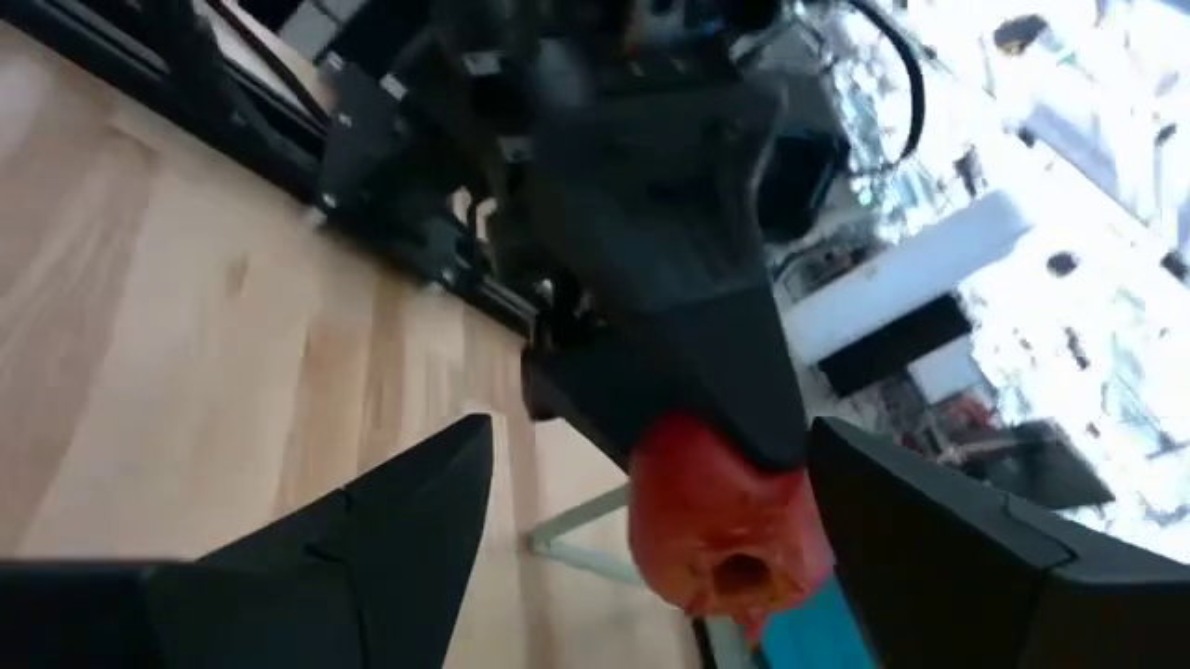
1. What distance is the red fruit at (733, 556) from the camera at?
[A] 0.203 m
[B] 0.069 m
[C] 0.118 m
[C]
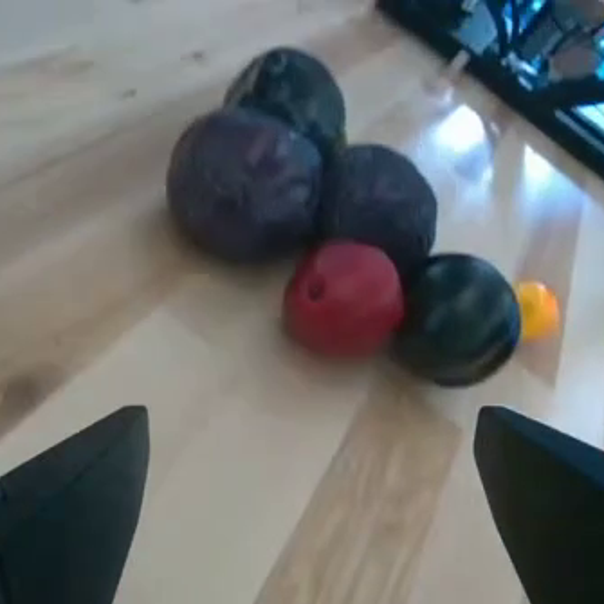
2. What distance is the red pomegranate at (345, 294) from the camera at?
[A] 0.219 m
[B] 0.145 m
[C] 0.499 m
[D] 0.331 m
[A]
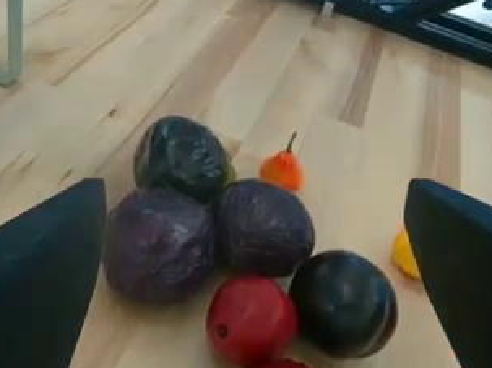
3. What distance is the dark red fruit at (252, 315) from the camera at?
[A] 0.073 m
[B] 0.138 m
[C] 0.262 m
[C]
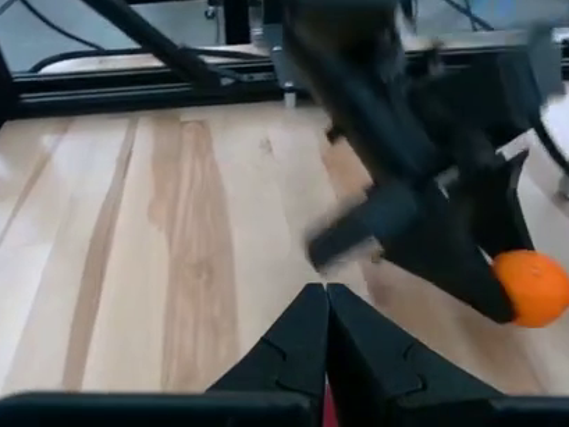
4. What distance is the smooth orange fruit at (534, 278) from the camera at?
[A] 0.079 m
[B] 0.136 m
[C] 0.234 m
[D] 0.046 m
[C]
